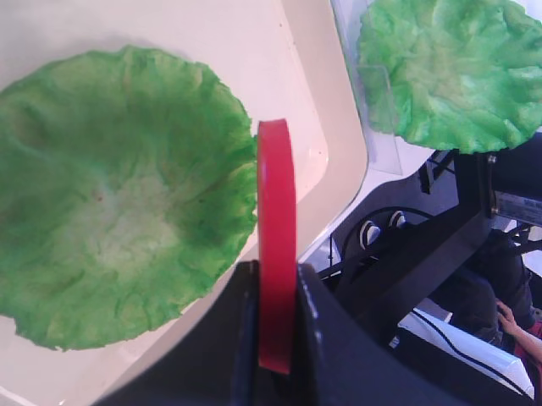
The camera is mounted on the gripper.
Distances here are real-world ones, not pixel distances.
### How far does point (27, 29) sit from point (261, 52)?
4 inches

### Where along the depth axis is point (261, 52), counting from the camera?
8 inches

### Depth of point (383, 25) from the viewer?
10 inches

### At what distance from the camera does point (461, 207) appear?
18 inches

